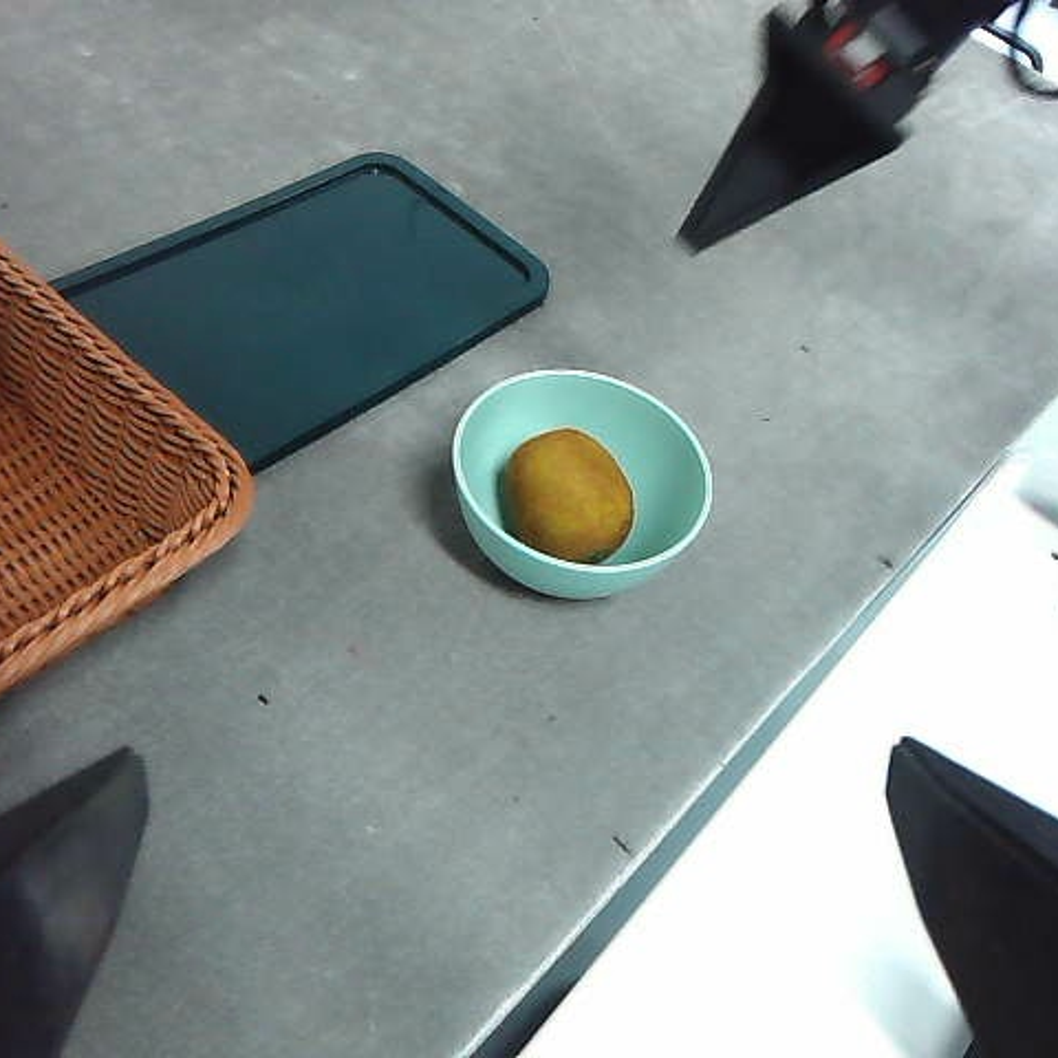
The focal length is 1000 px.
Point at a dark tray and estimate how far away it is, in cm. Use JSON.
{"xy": [296, 298], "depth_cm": 56.1}
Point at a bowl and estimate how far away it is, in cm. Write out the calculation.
Position in the image: (666, 479)
Endpoints: (457, 484), (710, 484)
Span in pixels = 710 − 457 = 253 px
Physical span ≈ 11.8 cm
Distance = focal length × physical span / span in pixels = 1000 × 11.8 / 253 = 46.6 cm
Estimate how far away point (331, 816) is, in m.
0.390
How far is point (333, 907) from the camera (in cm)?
37.0
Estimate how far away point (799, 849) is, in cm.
41.7
